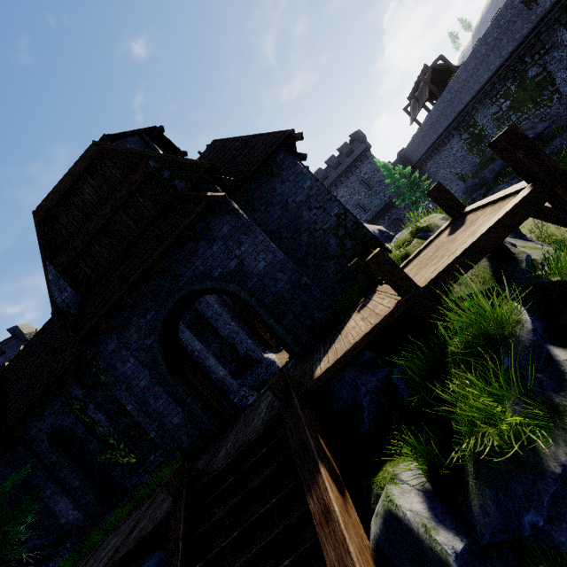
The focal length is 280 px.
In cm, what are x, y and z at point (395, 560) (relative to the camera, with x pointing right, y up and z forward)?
(124, -306, 313)

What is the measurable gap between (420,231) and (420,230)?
11 cm

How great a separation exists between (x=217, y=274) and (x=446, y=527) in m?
7.04

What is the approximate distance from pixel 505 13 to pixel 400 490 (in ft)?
98.4

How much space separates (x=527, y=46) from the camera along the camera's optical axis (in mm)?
20469

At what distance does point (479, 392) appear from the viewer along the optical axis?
10.3 ft

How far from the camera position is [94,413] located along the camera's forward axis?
12039 mm

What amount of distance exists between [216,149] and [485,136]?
101ft

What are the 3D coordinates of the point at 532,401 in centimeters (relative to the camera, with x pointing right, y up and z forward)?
(271, -129, 309)

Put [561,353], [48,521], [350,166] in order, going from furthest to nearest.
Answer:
[350,166] → [48,521] → [561,353]

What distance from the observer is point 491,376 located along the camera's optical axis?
3.28 meters

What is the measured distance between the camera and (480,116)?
2792 centimetres

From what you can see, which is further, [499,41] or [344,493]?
[499,41]

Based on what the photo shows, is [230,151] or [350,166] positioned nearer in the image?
[230,151]

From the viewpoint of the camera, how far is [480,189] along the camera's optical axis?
25.8 m

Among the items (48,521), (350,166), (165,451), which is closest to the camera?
(165,451)

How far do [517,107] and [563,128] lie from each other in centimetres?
461

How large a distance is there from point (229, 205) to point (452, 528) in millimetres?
7796

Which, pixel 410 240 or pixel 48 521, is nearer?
pixel 410 240

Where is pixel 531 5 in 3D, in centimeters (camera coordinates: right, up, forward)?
(1589, 1782, 1819)

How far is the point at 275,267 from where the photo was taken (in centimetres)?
802

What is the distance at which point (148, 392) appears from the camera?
8609 millimetres

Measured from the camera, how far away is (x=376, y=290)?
7.69 m
